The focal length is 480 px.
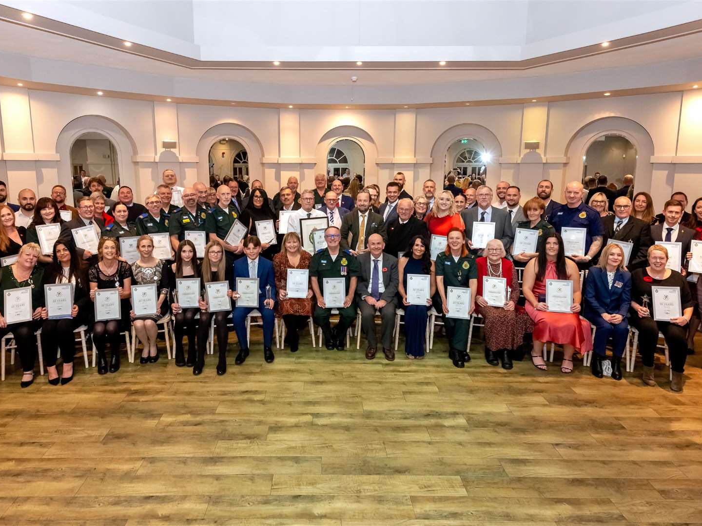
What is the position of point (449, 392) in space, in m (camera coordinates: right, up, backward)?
(0.97, -1.29, -4.82)

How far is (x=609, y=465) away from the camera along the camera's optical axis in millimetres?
3657

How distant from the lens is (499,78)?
951 centimetres

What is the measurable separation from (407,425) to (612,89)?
757cm

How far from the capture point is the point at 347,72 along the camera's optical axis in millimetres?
8743

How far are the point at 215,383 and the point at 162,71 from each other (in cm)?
651

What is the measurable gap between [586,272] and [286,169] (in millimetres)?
7216

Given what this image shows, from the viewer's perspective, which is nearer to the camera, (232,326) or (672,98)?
(232,326)

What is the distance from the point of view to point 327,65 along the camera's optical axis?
26.7ft

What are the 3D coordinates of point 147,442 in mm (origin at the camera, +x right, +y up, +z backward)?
(-1641, -1447, -3851)

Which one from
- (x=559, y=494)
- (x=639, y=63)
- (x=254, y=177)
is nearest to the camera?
(x=559, y=494)

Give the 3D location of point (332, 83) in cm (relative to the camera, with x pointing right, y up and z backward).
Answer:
(-40, 377, -1011)

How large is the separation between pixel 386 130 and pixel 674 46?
567 centimetres

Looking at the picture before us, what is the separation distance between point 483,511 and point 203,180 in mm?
9596

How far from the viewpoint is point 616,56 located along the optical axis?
757cm

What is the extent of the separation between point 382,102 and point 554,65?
352cm

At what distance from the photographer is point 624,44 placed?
678 cm

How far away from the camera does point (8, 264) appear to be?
5.16 metres

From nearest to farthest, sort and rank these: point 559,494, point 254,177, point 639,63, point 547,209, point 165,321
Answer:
point 559,494
point 165,321
point 547,209
point 639,63
point 254,177

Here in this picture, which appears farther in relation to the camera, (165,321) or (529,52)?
(529,52)

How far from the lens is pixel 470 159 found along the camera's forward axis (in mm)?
11500

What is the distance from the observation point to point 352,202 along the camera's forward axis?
7783mm
